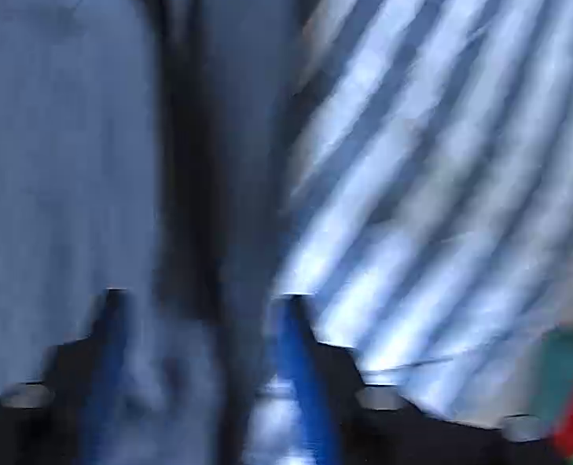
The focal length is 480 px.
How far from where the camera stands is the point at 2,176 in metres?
0.150

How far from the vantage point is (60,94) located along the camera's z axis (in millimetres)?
150

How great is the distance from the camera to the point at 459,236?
14.8 centimetres

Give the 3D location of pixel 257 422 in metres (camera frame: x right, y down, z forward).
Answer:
(-0.007, 0.061, 0.148)

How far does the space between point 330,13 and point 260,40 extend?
25 mm

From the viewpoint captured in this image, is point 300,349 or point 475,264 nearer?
point 300,349

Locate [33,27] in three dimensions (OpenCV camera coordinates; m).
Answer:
(-0.092, -0.075, 0.150)

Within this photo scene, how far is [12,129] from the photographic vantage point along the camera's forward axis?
150 mm

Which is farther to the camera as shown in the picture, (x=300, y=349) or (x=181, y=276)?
(x=181, y=276)

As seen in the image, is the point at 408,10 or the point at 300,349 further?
the point at 408,10

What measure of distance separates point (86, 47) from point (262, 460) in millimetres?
152

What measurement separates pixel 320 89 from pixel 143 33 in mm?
62

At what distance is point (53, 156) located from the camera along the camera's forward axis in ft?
0.492

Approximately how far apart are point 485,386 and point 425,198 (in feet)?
0.215

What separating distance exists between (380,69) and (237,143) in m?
0.052

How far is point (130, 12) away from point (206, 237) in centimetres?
8.2

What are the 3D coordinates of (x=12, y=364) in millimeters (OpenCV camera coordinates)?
(-95, 50, 150)

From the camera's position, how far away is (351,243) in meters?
0.148

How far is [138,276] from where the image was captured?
0.148 m

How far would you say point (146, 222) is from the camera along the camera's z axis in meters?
0.148

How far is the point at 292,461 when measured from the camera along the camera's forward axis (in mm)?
148
